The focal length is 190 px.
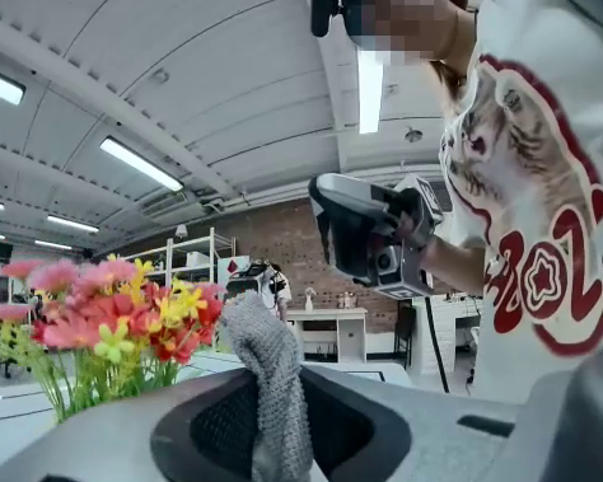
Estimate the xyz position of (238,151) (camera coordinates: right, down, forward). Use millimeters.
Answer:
(-872, -1312, 2620)

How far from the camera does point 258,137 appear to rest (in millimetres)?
2426

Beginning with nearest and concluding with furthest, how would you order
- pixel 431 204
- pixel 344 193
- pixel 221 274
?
pixel 344 193 < pixel 431 204 < pixel 221 274

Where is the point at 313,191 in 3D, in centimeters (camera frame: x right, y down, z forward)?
(1.4, -5.4, 21.2)

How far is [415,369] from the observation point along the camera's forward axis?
191.1 cm

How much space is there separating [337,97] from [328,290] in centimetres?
245.5

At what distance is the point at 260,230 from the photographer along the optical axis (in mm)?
3388

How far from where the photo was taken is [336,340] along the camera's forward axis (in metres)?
2.459

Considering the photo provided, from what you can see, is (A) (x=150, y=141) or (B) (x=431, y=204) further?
(A) (x=150, y=141)

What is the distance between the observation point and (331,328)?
252.0 cm

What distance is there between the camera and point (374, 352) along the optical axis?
2480mm

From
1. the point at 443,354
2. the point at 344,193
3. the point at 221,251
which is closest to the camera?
the point at 344,193

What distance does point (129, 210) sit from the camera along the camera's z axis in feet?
10.468

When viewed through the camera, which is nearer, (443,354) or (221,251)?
(443,354)

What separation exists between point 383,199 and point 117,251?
6.807m

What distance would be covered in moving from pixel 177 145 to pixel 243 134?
2.910 ft

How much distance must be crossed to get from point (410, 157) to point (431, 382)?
3135 millimetres

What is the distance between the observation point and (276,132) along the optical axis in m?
2.382

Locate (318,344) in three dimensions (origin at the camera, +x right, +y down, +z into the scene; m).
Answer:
(0.275, 1.452, 2.496)

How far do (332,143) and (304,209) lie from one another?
113.0cm

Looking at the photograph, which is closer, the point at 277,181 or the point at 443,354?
the point at 443,354

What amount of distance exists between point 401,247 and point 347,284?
2.750 m

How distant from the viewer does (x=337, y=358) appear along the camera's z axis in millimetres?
2339
